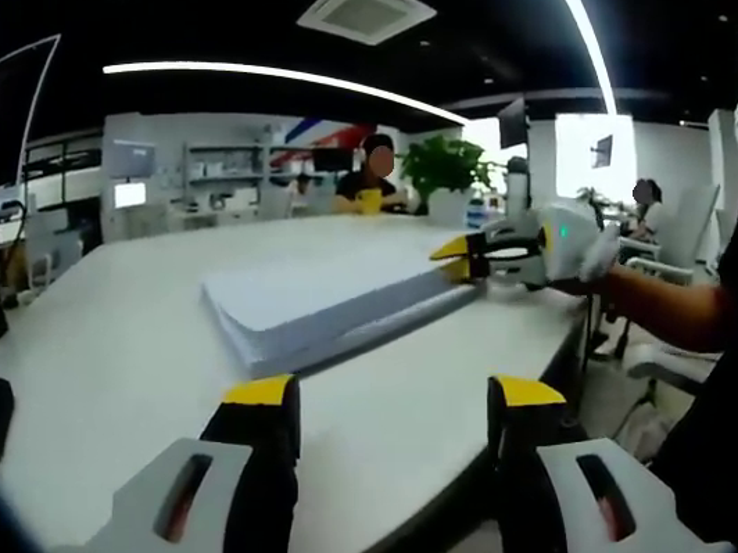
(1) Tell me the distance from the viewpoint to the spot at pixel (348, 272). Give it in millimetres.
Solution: Approximately 379 millimetres.
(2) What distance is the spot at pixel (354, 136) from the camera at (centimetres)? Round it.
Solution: The camera is 587 centimetres from the spot at pixel (354, 136).
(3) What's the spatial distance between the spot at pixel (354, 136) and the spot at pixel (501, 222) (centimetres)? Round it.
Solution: My estimate is 634 centimetres.
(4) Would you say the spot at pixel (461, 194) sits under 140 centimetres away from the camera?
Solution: yes
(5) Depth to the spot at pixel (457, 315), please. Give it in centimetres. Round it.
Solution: 27 centimetres, roughly.
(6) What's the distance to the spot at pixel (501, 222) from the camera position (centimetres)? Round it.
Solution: Around 29 centimetres.
